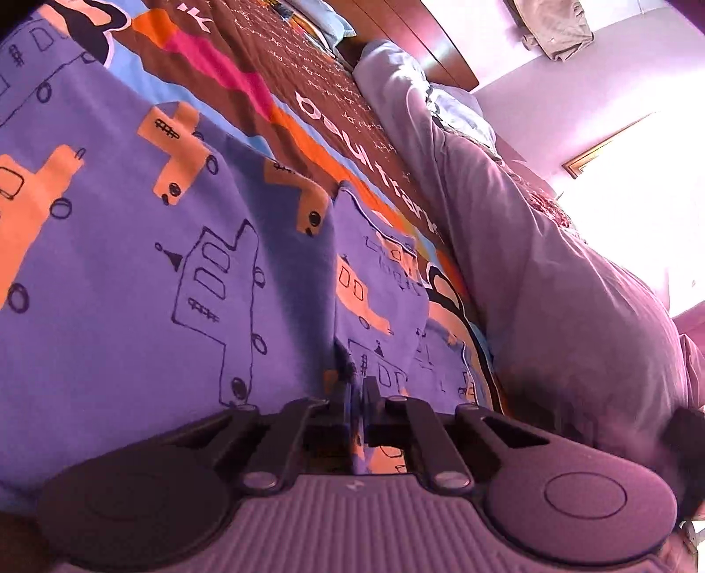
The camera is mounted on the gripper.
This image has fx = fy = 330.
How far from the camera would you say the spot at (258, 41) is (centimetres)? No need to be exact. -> The spot at (258, 41) sits about 41 centimetres away.
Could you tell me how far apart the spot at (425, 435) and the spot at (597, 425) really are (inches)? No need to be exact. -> About 18 inches, straight-line.
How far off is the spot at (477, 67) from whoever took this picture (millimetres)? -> Around 1546 millimetres.
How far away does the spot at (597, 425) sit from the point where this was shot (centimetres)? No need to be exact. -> 36 centimetres from the camera.
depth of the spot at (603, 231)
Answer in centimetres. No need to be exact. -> Looks like 93 centimetres.
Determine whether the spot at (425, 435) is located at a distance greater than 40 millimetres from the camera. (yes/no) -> yes
